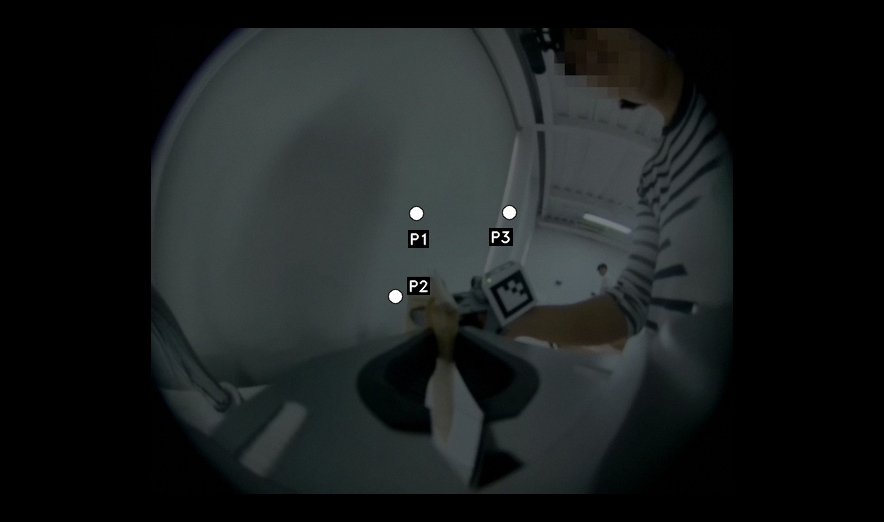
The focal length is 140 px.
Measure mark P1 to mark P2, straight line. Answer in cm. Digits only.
27.2
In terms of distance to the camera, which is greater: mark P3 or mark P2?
mark P3
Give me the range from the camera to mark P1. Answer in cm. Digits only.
40.1
